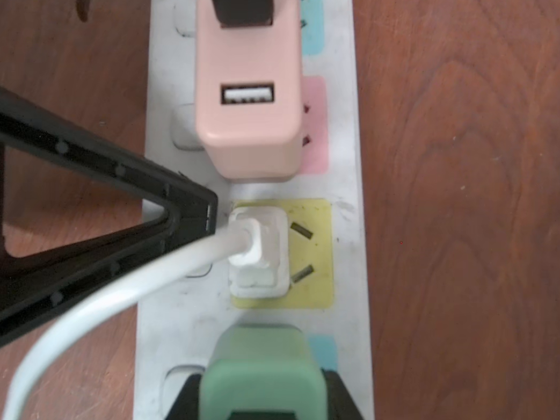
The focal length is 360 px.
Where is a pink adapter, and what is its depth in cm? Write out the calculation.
Location: (248, 100)
Endpoints: (195, 77), (301, 77)
Size in the image = 301 - 195 = 106 px
Actual size ≈ 2.5 cm
Distance = focal length · actual size / size in the image = 360 · 2.5 / 106 = 8.5 cm
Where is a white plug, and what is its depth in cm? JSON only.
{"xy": [259, 268], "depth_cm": 10.8}
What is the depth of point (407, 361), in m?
0.141
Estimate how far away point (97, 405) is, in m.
0.144
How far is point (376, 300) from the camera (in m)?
0.145
